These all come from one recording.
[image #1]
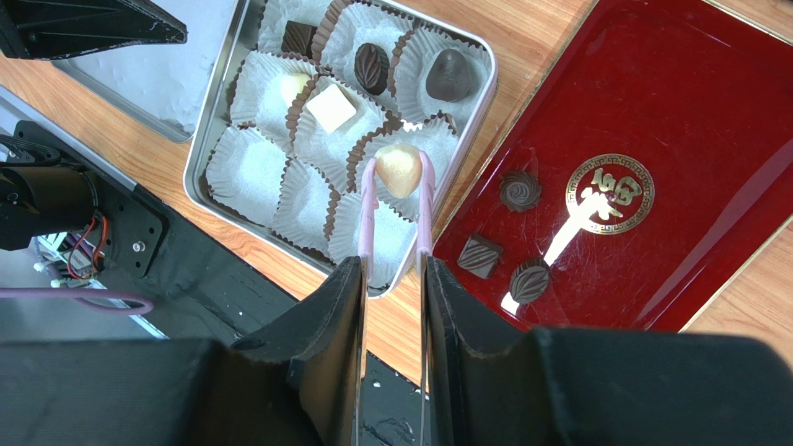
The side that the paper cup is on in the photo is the left.
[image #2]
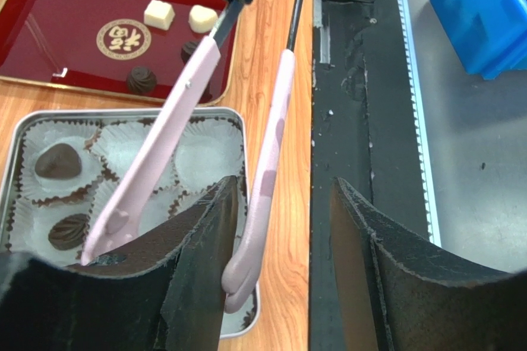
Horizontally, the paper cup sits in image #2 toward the left.
